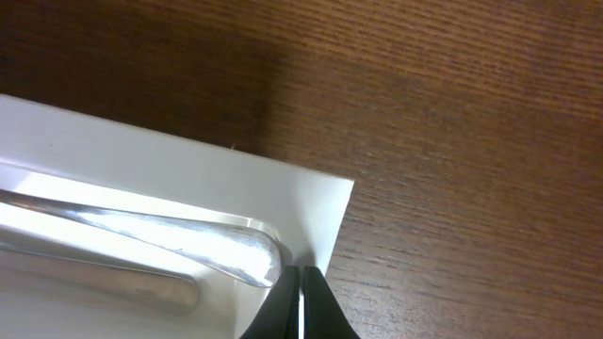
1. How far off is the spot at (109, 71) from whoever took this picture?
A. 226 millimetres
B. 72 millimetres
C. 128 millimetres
C
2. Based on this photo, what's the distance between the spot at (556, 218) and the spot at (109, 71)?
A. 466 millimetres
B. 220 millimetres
B
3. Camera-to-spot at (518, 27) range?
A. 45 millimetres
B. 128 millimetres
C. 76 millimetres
B
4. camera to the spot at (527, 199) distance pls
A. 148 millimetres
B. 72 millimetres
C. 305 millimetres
A
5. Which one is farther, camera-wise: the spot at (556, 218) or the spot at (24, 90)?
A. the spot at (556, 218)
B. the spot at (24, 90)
A
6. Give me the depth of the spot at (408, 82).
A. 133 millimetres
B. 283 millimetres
A
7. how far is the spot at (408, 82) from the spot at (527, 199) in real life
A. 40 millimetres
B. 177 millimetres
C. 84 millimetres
C
